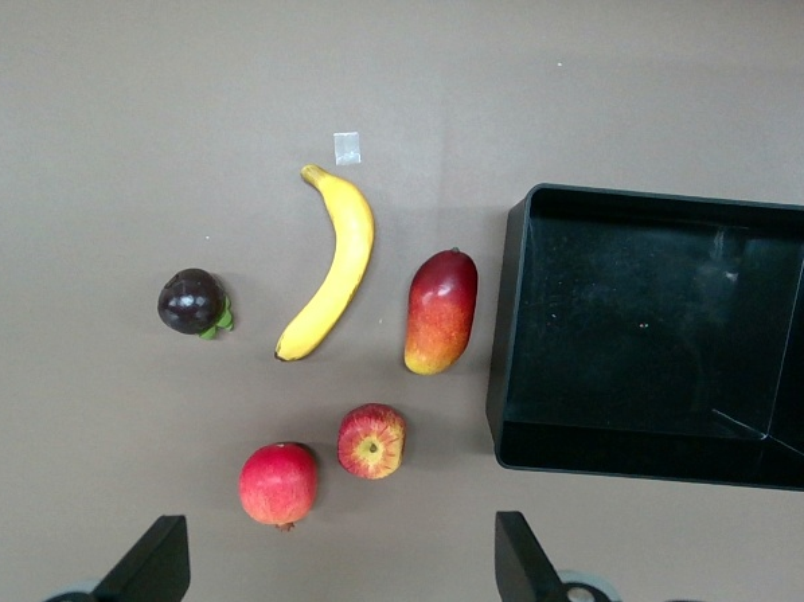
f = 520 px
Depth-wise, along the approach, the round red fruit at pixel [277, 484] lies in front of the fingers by 316 millimetres.
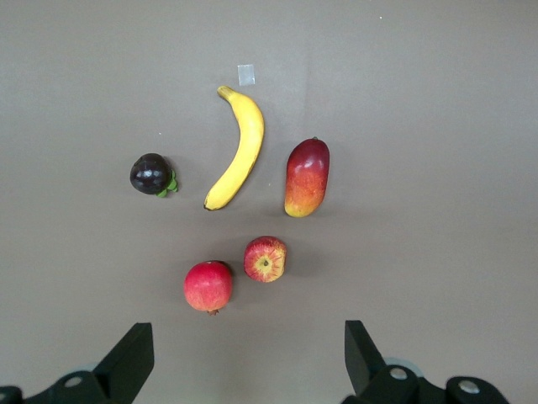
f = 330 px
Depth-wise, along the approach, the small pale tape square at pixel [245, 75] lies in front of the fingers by 352 millimetres.
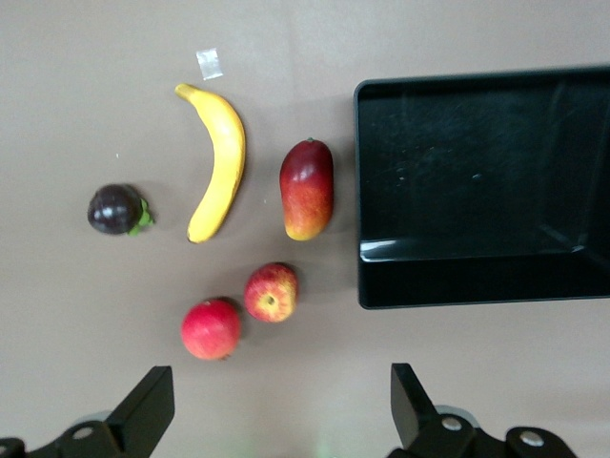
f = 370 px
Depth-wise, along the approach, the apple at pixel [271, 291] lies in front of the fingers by 289 millimetres.
